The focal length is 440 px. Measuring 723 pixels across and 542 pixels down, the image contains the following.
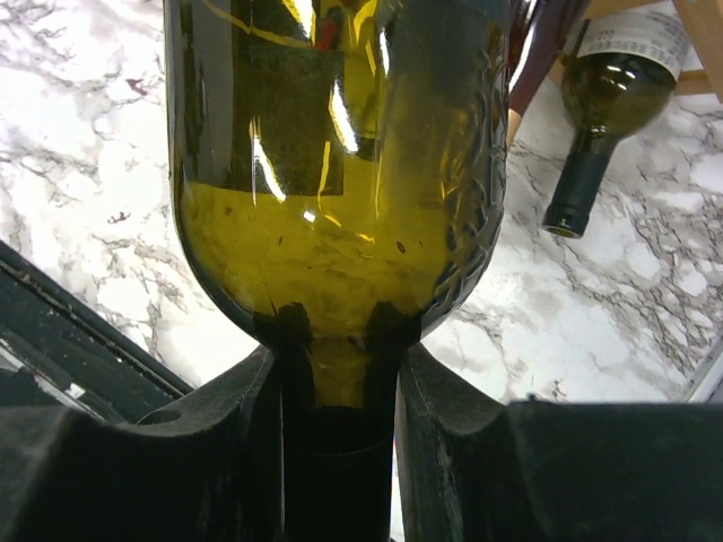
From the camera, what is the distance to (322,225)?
90mm

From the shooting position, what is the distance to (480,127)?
98 mm

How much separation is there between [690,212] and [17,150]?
65.2 cm

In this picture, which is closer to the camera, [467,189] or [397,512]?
[467,189]

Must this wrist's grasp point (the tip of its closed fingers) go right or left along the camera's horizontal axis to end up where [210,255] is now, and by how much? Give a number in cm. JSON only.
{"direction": "left", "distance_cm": 2.8}

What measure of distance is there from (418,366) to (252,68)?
7.2 centimetres

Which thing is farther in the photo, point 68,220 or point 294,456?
point 68,220

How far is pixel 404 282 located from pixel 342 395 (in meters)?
0.034

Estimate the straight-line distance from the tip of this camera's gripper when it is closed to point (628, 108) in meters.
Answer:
0.274

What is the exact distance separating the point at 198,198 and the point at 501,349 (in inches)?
13.74

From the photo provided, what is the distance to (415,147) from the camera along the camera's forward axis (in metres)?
0.090

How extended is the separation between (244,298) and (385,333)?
0.033 m

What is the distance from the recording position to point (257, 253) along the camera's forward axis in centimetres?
9.3

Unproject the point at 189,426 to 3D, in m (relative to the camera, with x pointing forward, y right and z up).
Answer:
(0.068, -0.027, -0.024)

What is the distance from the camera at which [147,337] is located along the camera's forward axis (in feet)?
1.407

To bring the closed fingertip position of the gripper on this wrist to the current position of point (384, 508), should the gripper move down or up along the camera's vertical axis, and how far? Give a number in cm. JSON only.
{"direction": "down", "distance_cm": 4.7}

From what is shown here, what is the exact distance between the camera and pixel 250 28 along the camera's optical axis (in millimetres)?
83

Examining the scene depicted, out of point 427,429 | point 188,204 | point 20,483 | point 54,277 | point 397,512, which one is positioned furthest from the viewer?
point 54,277

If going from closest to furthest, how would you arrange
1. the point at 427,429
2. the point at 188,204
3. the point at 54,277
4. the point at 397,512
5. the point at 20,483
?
the point at 20,483 < the point at 427,429 < the point at 188,204 < the point at 397,512 < the point at 54,277

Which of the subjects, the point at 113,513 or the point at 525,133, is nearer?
the point at 113,513

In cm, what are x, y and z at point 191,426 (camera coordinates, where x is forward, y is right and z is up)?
(6.8, -2.7, -2.4)

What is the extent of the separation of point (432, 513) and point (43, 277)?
1.656ft

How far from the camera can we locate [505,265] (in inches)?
15.66

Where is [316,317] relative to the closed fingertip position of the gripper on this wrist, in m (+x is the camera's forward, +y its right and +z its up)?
(-0.052, -0.005, 0.010)

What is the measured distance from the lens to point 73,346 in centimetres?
43.7

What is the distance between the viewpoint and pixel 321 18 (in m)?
0.081

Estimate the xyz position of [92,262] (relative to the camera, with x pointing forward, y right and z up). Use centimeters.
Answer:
(43.8, -27.2, 1.2)
